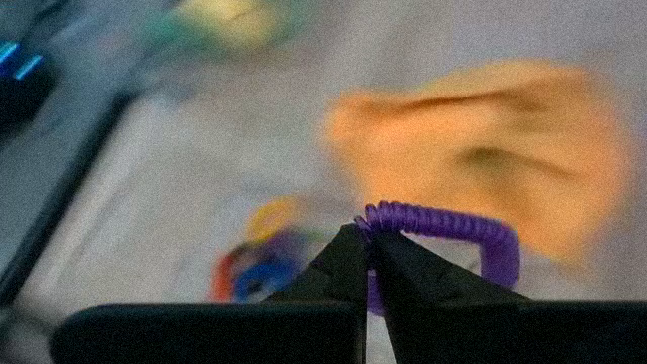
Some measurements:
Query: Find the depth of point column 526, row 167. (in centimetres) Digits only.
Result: 27.2
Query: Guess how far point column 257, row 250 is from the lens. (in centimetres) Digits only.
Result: 32.6
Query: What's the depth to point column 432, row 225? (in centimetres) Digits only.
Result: 10.3
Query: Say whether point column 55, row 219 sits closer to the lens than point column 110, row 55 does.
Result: Yep.
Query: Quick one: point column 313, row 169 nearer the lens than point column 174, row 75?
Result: Yep.
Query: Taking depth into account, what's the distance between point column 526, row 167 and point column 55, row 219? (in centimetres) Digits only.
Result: 55.5
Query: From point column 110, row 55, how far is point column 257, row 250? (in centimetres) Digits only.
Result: 41.0
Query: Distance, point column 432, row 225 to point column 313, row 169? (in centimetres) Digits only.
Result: 24.1
